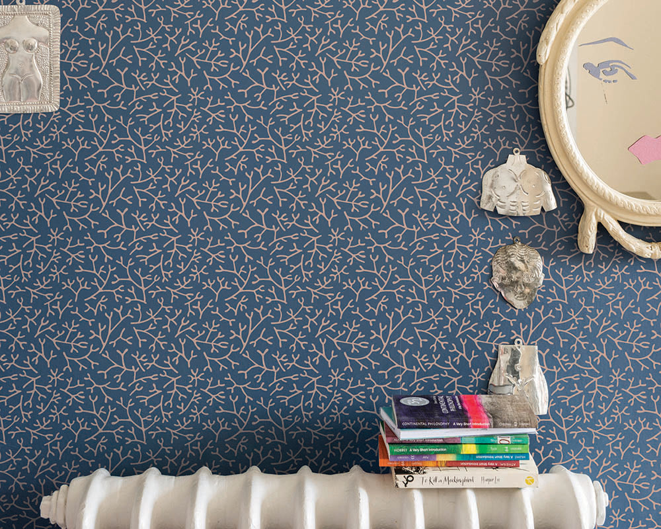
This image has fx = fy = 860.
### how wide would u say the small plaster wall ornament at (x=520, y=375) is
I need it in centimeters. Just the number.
7.6

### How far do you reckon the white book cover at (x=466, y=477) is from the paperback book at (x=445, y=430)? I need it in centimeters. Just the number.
6.0

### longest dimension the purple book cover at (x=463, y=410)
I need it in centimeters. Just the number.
17.0

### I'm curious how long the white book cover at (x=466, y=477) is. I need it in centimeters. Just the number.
17.1

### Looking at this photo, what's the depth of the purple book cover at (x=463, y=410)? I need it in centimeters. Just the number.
103.6

